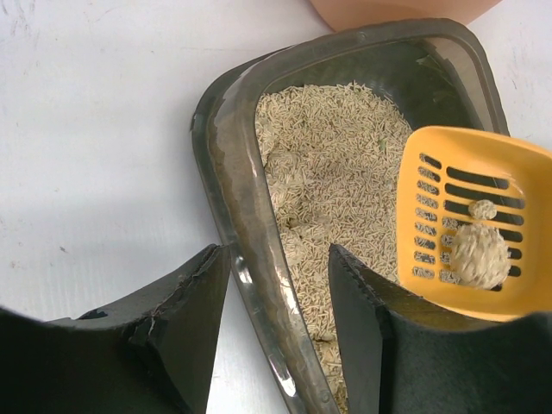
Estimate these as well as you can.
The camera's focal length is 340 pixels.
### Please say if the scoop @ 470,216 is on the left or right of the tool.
Right, as far as I can tell.

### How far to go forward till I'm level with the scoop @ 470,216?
1.7 in or so.

